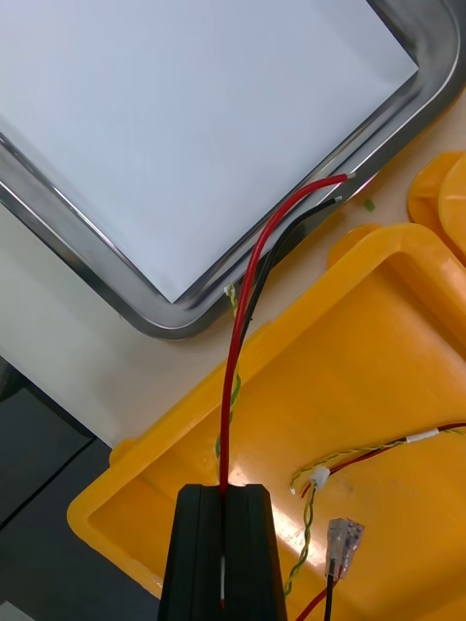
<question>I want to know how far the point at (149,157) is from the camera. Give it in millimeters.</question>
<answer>249 mm, roughly.</answer>
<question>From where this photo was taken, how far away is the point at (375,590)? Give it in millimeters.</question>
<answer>The camera is 350 mm from the point at (375,590).</answer>
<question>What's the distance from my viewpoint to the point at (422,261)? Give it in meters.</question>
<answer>0.191 m from the camera.</answer>
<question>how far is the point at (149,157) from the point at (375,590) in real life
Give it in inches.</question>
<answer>Approximately 16.4 in.</answer>
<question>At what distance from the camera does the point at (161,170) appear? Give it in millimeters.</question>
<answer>Around 251 mm.</answer>
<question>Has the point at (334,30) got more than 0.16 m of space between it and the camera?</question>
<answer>Yes.</answer>
